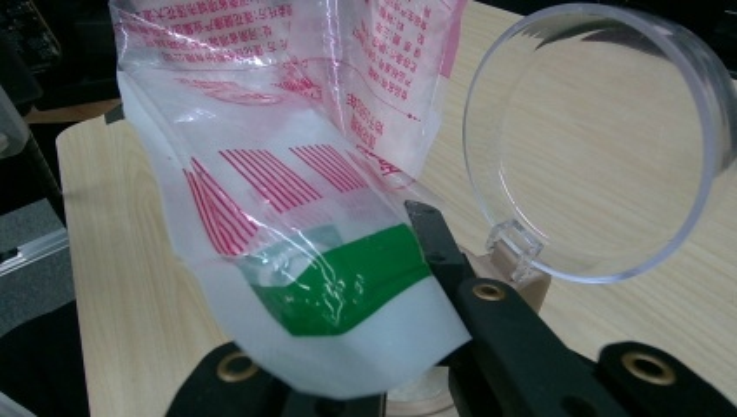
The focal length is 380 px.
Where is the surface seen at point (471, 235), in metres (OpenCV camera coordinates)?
(0.076, 0.020, 0.275)

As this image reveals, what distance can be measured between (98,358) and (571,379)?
0.285 m

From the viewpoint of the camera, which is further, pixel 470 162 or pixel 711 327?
pixel 711 327

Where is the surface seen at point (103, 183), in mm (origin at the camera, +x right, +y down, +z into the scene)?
(-258, -24, 366)

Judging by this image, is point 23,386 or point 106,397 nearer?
point 106,397

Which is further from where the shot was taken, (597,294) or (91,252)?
(91,252)

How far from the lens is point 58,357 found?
34.2 cm

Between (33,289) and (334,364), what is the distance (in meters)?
1.377

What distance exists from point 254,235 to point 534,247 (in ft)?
0.349

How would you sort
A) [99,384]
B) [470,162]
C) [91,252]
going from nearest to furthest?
1. [470,162]
2. [99,384]
3. [91,252]

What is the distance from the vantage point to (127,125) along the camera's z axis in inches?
17.15

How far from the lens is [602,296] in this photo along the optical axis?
0.762 feet

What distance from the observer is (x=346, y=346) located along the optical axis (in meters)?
0.063

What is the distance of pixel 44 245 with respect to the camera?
1158 millimetres

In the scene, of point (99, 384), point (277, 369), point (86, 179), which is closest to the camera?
point (277, 369)

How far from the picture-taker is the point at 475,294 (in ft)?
0.239

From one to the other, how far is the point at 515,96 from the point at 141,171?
1.201 ft

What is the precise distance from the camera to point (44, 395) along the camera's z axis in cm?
32.8

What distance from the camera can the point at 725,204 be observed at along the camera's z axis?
0.270 m

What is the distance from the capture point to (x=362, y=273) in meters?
0.070

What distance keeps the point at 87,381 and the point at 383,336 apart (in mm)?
256

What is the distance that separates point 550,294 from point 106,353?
11.26 inches

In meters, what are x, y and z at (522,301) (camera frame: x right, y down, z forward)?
(0.029, 0.018, 0.071)
